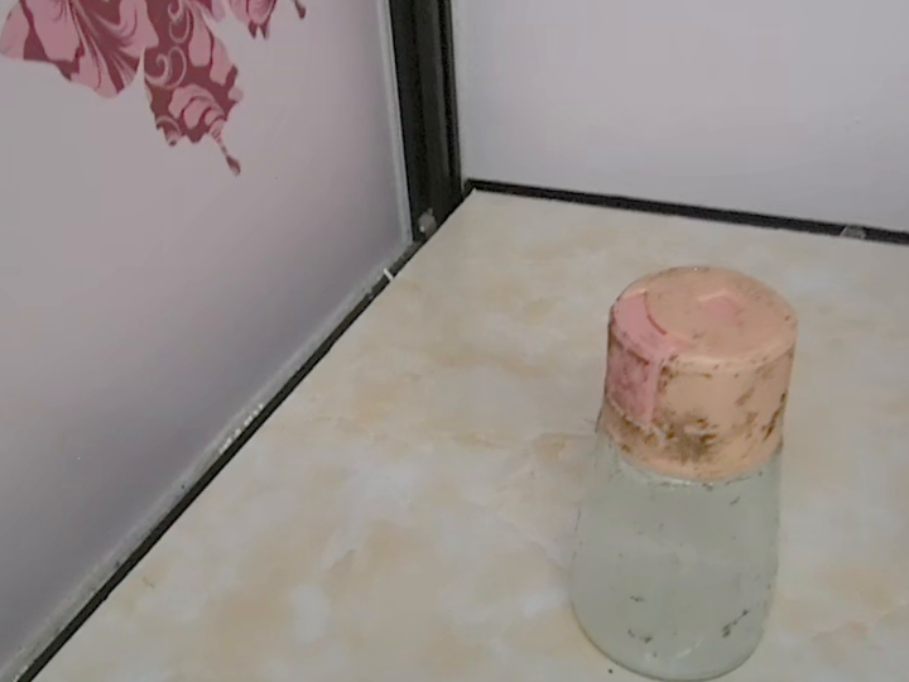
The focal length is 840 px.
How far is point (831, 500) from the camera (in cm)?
31.1
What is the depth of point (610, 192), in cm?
52.9
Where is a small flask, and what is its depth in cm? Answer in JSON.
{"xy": [676, 561], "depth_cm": 23.1}
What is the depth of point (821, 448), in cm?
33.0
